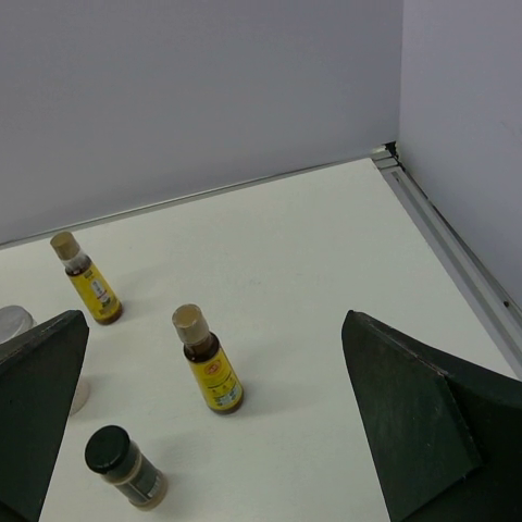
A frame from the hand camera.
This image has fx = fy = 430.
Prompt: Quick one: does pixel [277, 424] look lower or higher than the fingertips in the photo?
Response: Lower.

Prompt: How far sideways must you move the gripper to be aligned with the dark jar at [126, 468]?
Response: 7.2 cm to the left.

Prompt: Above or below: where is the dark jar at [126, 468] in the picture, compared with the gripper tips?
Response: Below.

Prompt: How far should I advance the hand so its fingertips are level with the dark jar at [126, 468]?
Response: About 2.0 cm.

